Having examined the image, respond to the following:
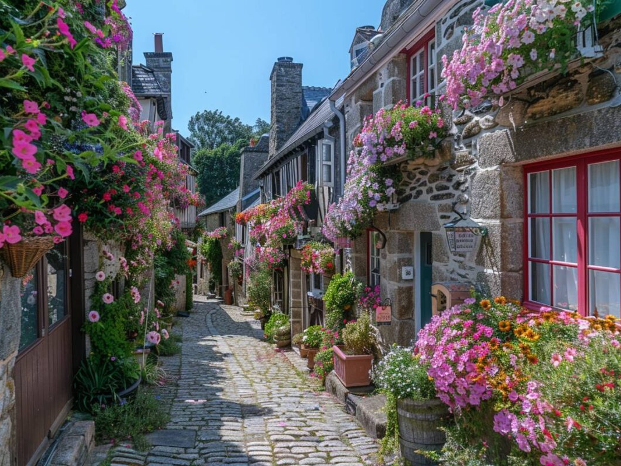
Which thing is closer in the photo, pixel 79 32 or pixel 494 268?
pixel 79 32

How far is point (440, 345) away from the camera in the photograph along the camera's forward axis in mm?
3467

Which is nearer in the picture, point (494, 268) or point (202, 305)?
point (494, 268)

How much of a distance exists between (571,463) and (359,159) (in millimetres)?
4128

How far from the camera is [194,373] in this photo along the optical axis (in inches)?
317

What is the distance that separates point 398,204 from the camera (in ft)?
18.4

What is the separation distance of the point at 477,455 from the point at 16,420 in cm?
294

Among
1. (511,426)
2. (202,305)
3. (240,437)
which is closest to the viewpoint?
(511,426)

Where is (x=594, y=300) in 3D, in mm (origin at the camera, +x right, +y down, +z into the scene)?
(1724, 412, 3056)

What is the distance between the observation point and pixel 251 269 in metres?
17.4

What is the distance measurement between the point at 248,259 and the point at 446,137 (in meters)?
11.8

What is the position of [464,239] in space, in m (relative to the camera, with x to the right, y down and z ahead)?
(1.21, 0.05, 3.97)

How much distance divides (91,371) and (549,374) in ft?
14.1

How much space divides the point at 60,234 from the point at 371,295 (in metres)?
4.83

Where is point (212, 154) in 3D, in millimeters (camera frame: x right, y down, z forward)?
(-7554, -6048, 39080)

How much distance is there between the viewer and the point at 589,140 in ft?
9.23

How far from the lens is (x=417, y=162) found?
195 inches

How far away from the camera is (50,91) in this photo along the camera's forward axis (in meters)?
3.36

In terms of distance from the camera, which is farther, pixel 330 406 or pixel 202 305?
pixel 202 305

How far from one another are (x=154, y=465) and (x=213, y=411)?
69.9 inches

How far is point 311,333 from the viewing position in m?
9.05

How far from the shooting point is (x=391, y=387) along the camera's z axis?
13.3 ft

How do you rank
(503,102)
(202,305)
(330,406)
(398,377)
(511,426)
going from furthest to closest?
(202,305)
(330,406)
(398,377)
(503,102)
(511,426)
